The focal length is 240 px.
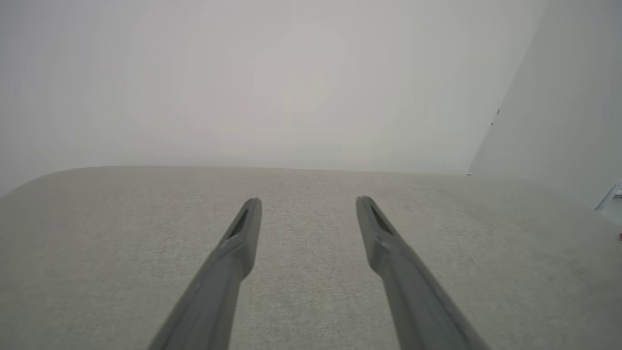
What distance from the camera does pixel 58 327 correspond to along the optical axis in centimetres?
17.1

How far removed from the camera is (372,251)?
8.0 cm

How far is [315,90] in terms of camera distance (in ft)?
1.799

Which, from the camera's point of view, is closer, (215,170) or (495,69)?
(215,170)

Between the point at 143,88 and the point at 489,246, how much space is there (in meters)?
0.645

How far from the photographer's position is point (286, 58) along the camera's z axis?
500 millimetres

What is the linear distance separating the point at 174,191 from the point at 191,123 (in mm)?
238

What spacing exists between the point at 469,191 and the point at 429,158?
293 millimetres

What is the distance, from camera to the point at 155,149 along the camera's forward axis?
0.543 meters

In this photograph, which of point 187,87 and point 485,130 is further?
point 485,130

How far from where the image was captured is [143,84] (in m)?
0.474

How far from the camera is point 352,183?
41.3 centimetres

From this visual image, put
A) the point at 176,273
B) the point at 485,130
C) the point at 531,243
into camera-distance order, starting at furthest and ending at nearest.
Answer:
the point at 485,130 > the point at 531,243 > the point at 176,273

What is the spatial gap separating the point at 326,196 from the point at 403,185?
15.5 cm

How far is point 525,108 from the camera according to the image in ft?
2.103

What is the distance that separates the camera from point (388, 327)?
0.651 ft

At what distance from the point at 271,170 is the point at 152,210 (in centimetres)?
19.4

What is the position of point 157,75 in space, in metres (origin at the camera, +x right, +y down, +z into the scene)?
(-0.300, -0.179, 0.470)

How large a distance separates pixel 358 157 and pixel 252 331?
533 mm

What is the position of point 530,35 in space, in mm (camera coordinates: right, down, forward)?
(569, -335, 591)

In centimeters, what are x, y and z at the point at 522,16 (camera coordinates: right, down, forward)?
(52.1, -36.6, 56.2)

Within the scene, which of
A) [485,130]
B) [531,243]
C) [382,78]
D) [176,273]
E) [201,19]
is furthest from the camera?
[485,130]

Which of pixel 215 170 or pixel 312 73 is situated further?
pixel 312 73
